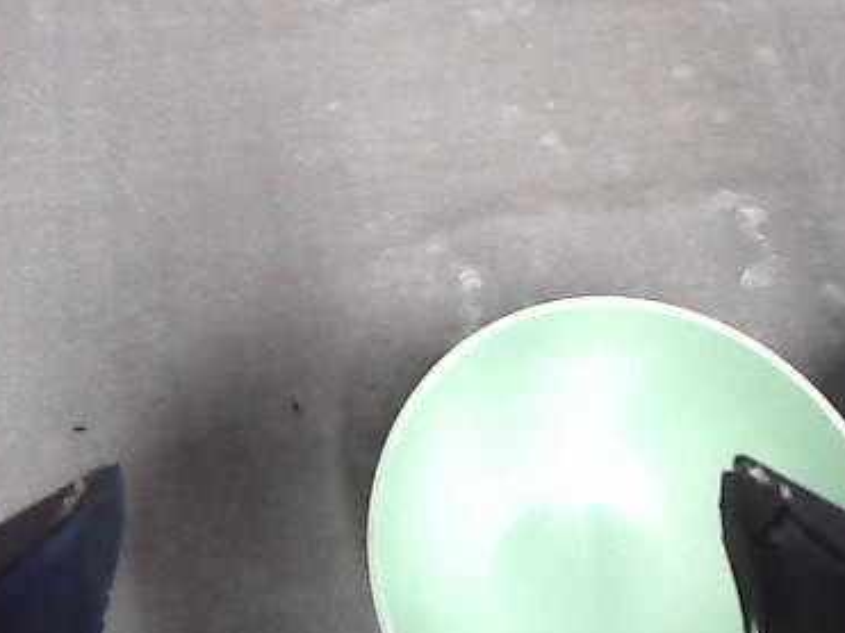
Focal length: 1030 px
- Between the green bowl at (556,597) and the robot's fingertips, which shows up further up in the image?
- The robot's fingertips are further up in the image.
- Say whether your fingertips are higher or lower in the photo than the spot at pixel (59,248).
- In the photo, the fingertips appear lower than the spot at pixel (59,248).
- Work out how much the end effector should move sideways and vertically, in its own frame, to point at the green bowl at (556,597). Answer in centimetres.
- It's 4.3 centimetres right and 14.5 centimetres down.
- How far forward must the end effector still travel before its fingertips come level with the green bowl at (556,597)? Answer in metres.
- Approximately 0.170 metres.
